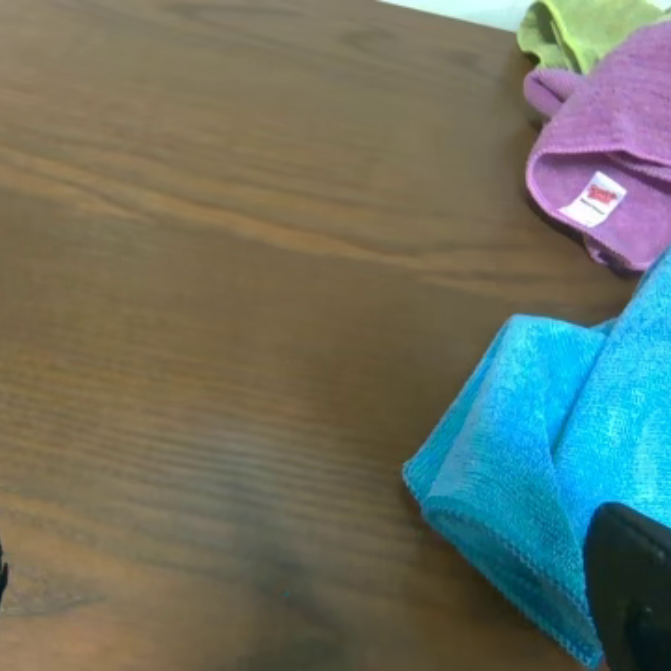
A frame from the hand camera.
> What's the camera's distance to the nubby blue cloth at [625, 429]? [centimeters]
21.0
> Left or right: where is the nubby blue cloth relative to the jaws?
right
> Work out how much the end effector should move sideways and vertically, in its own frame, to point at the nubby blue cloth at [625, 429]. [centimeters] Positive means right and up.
[11.9, -4.7]
